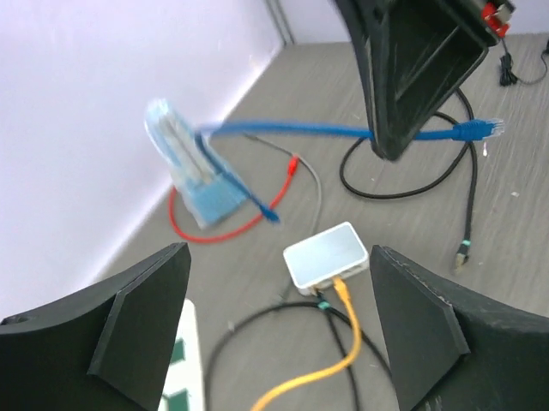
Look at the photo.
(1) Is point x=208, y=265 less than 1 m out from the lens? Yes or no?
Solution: Yes.
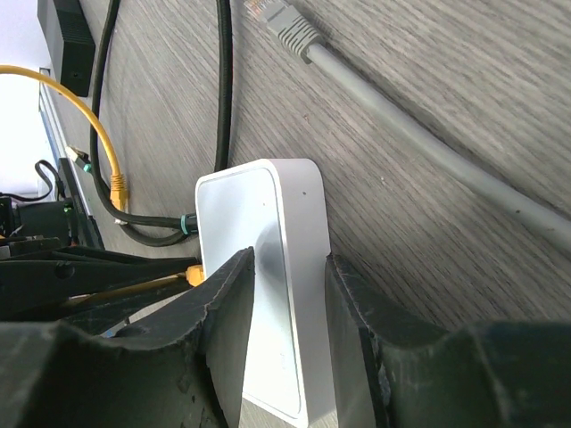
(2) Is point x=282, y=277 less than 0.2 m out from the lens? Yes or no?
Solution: Yes.
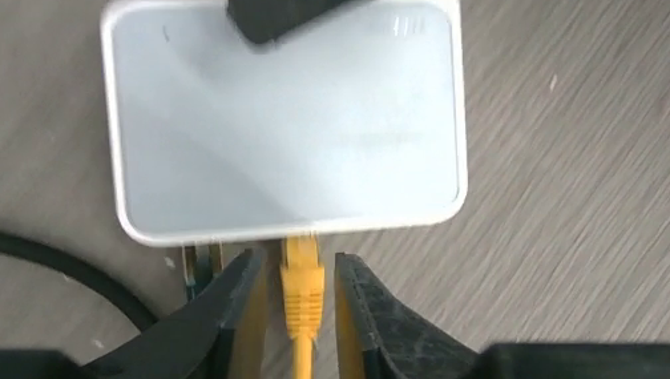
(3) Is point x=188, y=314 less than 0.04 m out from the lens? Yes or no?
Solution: No.
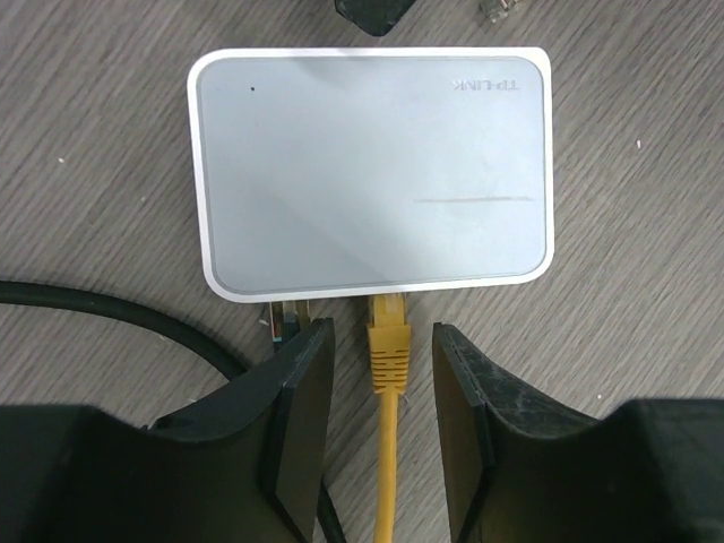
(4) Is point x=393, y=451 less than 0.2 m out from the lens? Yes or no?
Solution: Yes.
